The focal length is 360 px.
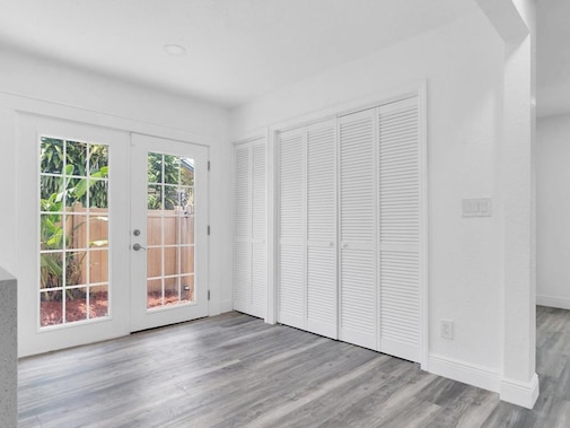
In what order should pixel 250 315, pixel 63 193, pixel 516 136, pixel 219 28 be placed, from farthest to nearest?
pixel 250 315
pixel 63 193
pixel 219 28
pixel 516 136

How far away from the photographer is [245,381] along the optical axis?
8.00 feet

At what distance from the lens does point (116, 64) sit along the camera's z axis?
10.1 feet

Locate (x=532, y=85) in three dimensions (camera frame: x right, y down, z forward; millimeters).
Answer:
(1449, -755, 2173)

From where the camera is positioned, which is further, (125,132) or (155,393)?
(125,132)

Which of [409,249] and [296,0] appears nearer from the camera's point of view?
[296,0]

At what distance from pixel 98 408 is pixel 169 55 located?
8.44 ft

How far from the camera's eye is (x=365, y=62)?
3028mm

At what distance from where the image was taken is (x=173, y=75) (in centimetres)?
332

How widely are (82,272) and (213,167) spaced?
1740 mm

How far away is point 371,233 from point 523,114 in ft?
4.37

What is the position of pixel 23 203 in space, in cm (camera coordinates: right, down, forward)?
(-211, -8, 286)

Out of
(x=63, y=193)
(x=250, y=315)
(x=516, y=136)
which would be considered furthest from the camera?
(x=250, y=315)

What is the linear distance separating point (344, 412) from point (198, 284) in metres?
2.36

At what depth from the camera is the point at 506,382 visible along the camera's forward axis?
219 cm

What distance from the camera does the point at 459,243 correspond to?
8.18ft

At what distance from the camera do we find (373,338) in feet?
9.91

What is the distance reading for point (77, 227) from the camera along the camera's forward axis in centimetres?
316

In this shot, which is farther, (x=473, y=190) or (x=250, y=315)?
(x=250, y=315)

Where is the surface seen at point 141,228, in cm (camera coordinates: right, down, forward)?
(-142, 15, 354)

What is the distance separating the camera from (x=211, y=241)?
4.14 meters

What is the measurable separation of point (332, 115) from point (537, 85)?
219 cm

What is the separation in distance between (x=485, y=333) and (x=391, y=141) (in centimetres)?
151
